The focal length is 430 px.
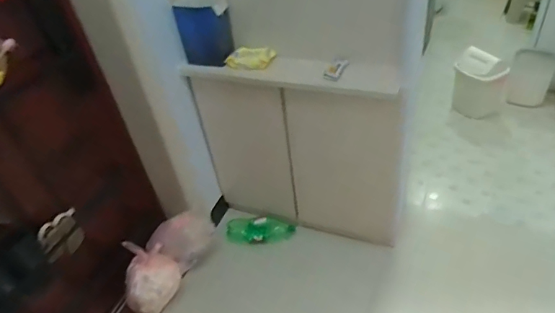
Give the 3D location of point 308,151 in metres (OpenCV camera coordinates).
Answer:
(0.132, -0.020, 1.805)

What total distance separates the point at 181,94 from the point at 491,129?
66.35 inches

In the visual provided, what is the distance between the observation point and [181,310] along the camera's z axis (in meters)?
1.66

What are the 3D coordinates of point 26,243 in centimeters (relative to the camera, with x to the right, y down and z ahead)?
(-76.7, 26.5, 130.6)

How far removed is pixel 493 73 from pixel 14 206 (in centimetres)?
224.6

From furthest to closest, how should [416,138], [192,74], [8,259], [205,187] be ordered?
[416,138]
[205,187]
[192,74]
[8,259]

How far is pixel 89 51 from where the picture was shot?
142.9cm

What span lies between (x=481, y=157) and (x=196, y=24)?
1.70 m

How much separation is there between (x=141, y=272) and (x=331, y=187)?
2.735 feet

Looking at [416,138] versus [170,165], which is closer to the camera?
[170,165]

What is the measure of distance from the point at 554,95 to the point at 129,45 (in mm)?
2282

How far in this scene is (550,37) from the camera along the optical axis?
7.899 ft

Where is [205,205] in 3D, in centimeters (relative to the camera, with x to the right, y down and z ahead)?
(-31.5, 21.7, 188.1)

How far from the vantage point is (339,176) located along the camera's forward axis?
182.0cm

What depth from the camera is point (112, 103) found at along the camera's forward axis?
159.7 centimetres

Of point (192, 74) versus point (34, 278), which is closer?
point (34, 278)

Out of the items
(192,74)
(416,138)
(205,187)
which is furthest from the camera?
(416,138)

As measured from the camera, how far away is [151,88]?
156.6 centimetres

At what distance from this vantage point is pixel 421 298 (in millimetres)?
2611

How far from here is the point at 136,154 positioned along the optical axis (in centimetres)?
175.7

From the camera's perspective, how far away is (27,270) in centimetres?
130.5

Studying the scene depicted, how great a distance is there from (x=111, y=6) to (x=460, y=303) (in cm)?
235.7

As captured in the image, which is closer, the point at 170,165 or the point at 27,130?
the point at 27,130
